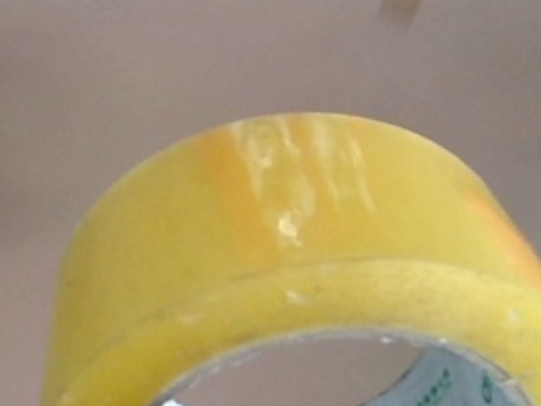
[request] Depth of pixel column 260, row 302 from the viewer?
[reply] Approximately 12.5cm.
[request] Depth estimate for pixel column 411, row 309, please.
[reply] I'd estimate 13.1cm.
[request] How far do you reckon pixel column 282, row 325 is from pixel column 452, row 362?
[reply] I get 7.5cm.
[request] What's the distance from my viewpoint to pixel column 523, row 266?
[reply] Its depth is about 14.2cm.
[request] Find the distance between pixel column 19, row 286 and the camera.
[reply] It's about 48.8cm away.
[request] Looking at this photo, is pixel column 282, row 325 farther from the camera than pixel column 452, row 362? Return a boolean.
[reply] false
